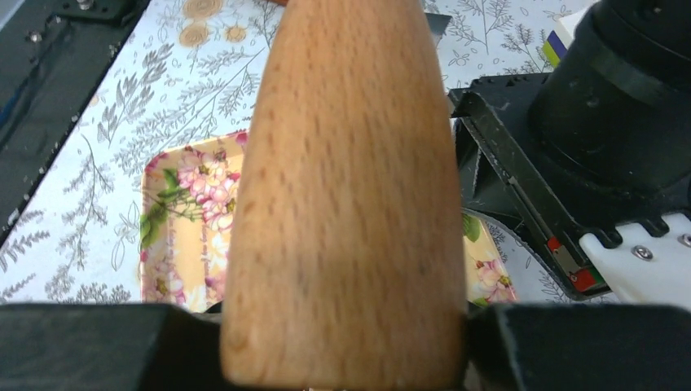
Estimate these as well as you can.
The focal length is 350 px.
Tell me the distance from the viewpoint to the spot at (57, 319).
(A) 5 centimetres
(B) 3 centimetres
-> (B) 3 centimetres
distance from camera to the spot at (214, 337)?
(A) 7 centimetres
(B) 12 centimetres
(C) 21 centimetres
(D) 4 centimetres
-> (D) 4 centimetres
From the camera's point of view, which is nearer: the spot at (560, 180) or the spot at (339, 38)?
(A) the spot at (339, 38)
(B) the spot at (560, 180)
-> (A) the spot at (339, 38)
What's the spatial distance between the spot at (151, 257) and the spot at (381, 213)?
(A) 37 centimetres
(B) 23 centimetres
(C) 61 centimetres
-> (B) 23 centimetres
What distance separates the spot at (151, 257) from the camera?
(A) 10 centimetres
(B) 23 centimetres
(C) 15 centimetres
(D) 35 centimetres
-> (B) 23 centimetres
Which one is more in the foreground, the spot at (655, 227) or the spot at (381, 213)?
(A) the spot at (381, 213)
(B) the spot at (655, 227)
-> (A) the spot at (381, 213)
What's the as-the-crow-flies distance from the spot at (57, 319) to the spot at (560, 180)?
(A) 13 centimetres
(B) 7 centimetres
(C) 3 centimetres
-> (A) 13 centimetres
